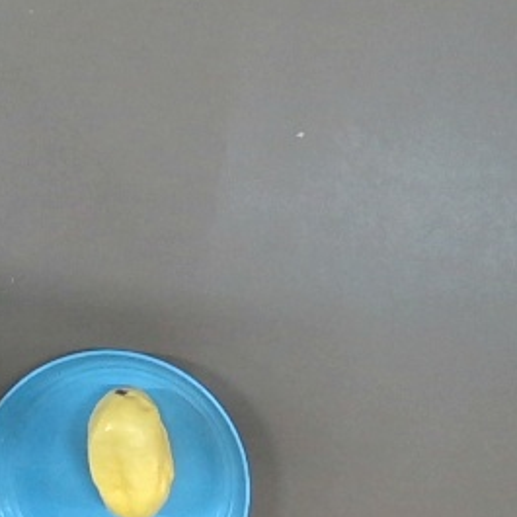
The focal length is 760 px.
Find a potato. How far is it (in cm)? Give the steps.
Location: (129, 455)
Opposite edges: (88, 466), (171, 445)
Size in the image = √((171 - 88)² + (466 - 445)²) = 86 px
True size ≈ 5.5 cm
Distance from the camera = focal length × true size / size in the image = 760 × 5.5 / 86 = 48.6 cm
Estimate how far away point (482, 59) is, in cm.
52.5
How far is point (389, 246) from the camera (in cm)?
53.6
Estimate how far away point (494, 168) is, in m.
0.531
